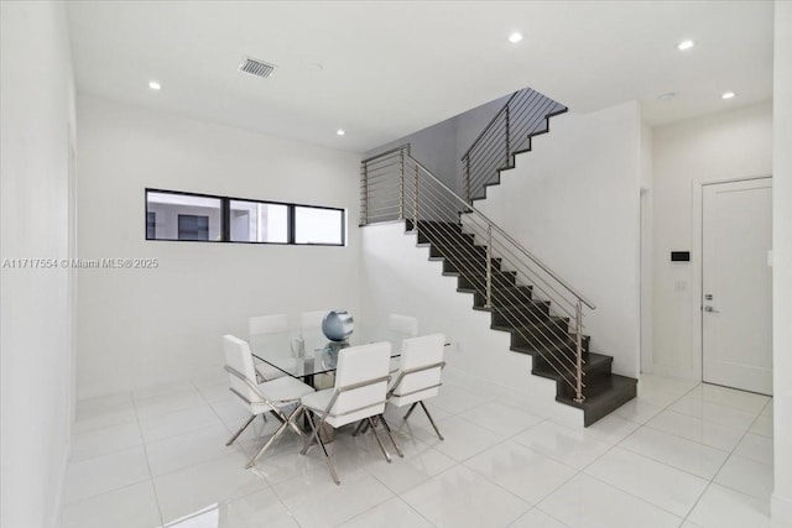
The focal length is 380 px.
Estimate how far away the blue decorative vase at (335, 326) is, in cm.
340.0
